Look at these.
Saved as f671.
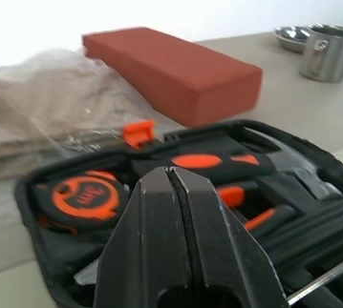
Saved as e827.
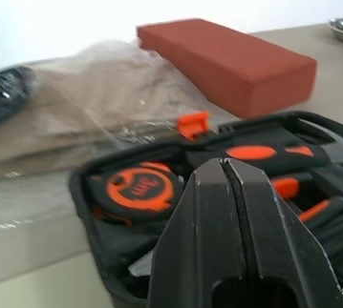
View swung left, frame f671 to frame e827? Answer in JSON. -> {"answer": "yes"}
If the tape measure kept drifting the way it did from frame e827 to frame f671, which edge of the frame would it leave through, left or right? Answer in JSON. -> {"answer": "left"}
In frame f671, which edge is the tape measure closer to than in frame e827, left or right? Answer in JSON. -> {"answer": "left"}
